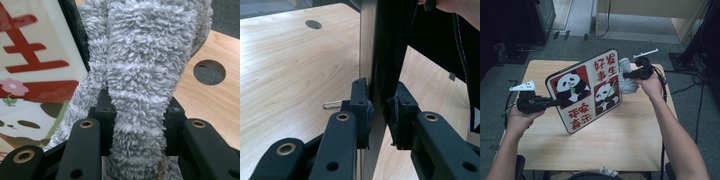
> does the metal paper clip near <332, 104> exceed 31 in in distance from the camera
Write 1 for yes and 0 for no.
0
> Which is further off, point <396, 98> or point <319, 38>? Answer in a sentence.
Point <319, 38> sits farther back.
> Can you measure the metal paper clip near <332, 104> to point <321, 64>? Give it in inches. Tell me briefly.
approx 4.5 in
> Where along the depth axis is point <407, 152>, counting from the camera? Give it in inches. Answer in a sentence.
It's roughly 12.0 in from the lens.
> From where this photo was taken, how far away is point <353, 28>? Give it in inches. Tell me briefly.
21.9 in from the camera.
